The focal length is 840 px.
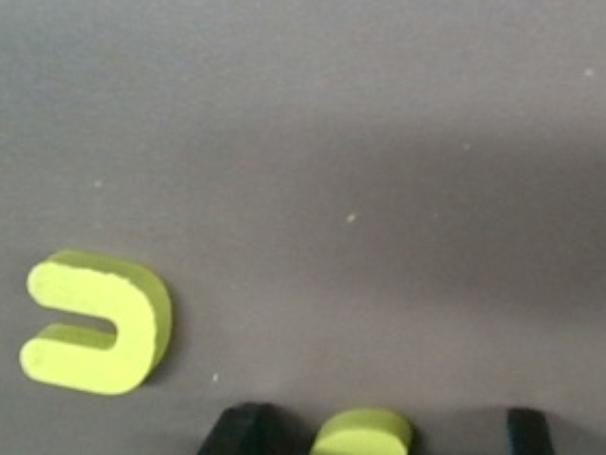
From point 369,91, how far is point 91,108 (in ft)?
0.166

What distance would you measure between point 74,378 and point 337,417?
0.157ft

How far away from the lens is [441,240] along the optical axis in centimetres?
15.0

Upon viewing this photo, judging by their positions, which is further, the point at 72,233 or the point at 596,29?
the point at 72,233

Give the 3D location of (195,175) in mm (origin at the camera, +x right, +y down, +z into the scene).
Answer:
(-19, -10, 156)

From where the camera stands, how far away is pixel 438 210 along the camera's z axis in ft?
0.487

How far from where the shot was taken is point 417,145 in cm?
14.6

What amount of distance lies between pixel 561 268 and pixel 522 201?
1.4 centimetres

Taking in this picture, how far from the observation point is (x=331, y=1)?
0.143 m

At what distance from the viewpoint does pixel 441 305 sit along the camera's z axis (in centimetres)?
15.2

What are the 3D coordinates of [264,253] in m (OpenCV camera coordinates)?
(-0.007, 0.004, 0.157)

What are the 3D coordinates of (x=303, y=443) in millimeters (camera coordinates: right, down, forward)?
(1, 41, 165)

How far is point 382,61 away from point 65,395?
89 mm

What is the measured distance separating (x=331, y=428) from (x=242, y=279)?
1.25 inches

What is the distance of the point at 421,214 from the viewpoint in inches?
5.87

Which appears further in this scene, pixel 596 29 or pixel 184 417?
pixel 184 417

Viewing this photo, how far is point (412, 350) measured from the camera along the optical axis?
156 mm

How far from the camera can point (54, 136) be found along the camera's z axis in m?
0.160

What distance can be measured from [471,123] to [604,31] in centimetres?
2.8

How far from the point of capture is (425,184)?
0.148m
